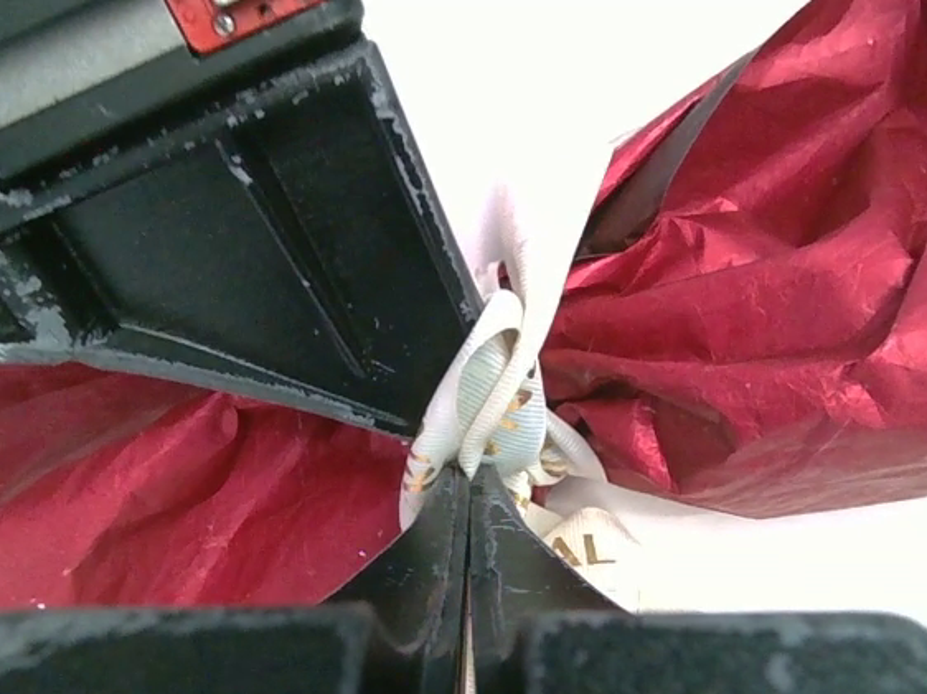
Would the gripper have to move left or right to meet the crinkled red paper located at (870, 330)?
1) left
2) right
2)

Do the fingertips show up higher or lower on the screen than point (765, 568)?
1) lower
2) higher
2)

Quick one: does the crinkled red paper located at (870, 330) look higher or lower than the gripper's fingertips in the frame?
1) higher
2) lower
1)

